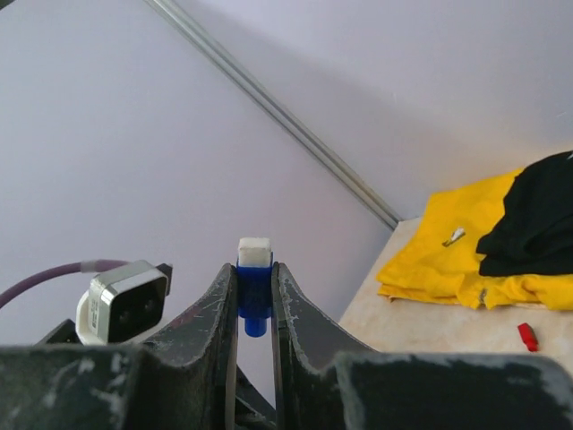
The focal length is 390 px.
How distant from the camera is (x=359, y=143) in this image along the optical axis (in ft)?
2.807

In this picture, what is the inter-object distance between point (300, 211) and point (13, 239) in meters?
0.571

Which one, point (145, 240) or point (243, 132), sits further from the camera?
point (243, 132)

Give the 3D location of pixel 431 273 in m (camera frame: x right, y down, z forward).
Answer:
(0.230, 0.093, 0.623)

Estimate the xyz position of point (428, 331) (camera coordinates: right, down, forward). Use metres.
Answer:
(0.214, 0.175, 0.591)

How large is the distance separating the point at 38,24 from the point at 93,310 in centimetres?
79.8

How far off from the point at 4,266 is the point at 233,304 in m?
0.730

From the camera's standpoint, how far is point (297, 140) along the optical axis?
0.931 m

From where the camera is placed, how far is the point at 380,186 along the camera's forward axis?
92.2cm

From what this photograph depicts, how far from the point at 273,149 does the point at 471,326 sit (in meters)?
0.557

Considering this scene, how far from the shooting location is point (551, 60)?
51.6cm

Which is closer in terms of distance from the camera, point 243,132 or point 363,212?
point 243,132

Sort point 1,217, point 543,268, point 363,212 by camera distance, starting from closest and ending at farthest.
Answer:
point 543,268 < point 1,217 < point 363,212

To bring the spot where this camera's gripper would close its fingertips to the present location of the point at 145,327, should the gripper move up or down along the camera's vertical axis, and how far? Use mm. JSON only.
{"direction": "down", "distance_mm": 50}

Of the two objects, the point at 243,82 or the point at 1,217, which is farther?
the point at 243,82

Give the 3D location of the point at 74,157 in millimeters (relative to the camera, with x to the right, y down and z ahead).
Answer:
(-413, -113, 734)

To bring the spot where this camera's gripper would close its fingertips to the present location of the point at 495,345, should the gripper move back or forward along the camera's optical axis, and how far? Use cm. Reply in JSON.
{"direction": "forward", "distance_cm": 33.4}

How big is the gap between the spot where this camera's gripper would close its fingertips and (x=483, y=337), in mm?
464

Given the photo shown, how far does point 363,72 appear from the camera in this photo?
2.326ft

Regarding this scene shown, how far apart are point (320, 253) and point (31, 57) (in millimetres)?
723

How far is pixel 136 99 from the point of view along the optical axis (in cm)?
80.5

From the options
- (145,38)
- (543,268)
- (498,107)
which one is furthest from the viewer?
(145,38)

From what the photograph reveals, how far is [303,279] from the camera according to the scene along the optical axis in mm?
864

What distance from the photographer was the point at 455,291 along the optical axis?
568 millimetres

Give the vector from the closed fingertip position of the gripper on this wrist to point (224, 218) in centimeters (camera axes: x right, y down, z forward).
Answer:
(-12.3, -1.5, 67.7)

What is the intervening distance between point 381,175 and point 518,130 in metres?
0.315

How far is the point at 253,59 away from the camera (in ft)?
2.790
